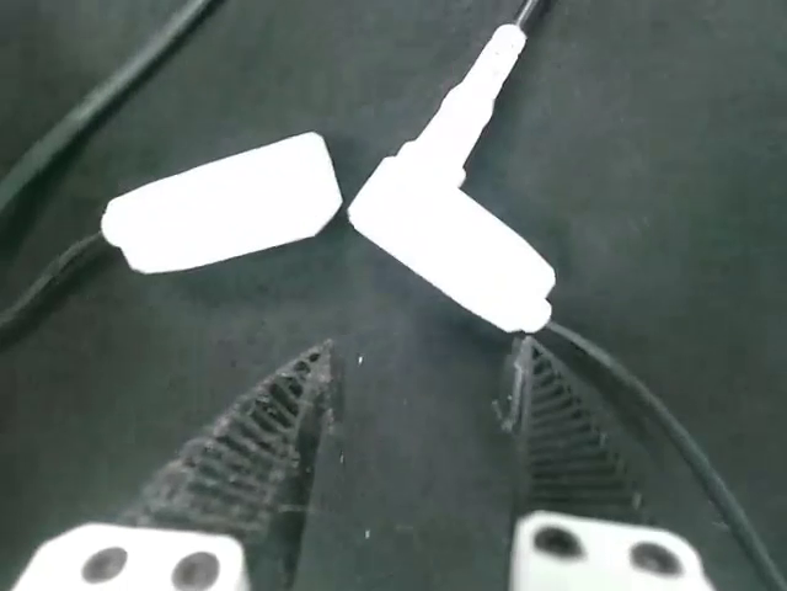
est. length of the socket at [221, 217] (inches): 2.2
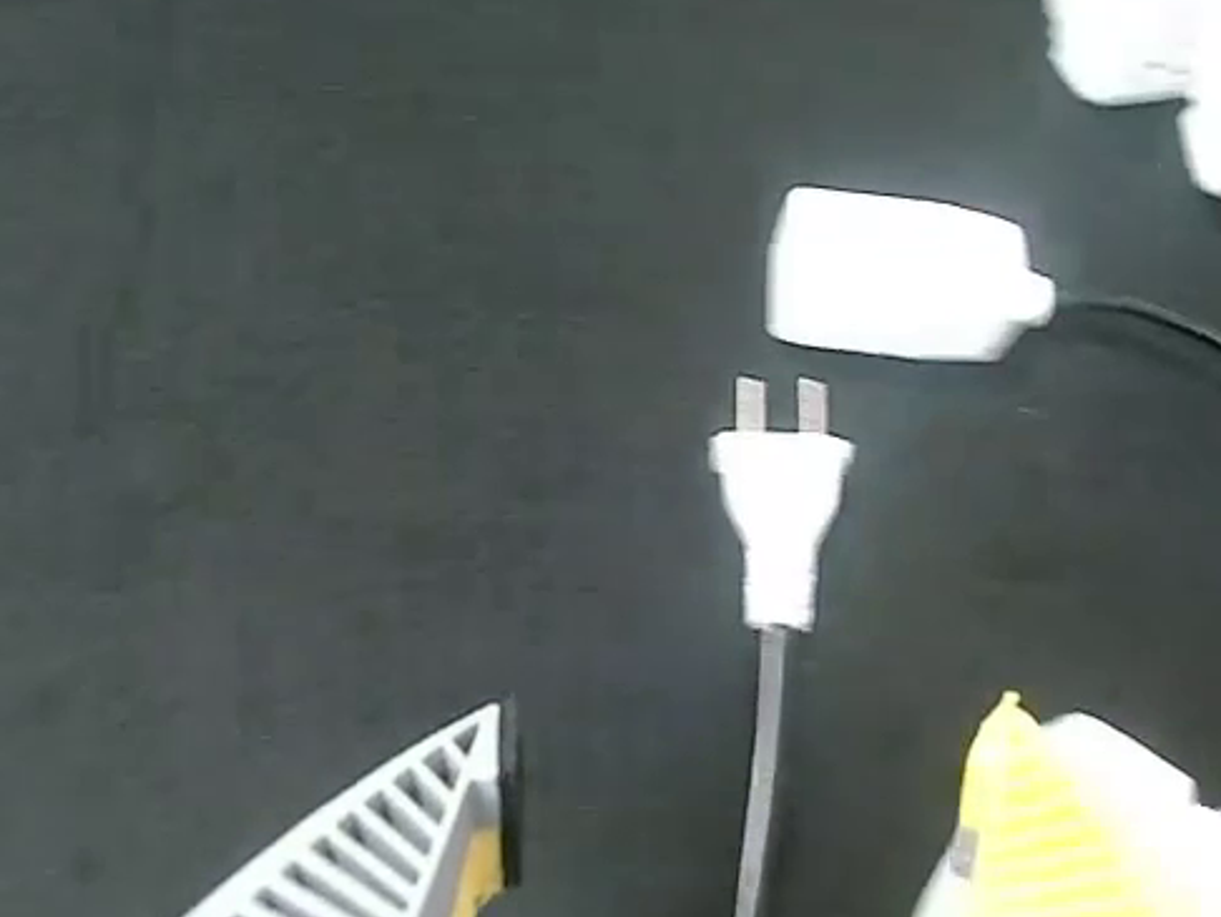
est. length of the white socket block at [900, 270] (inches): 2.4
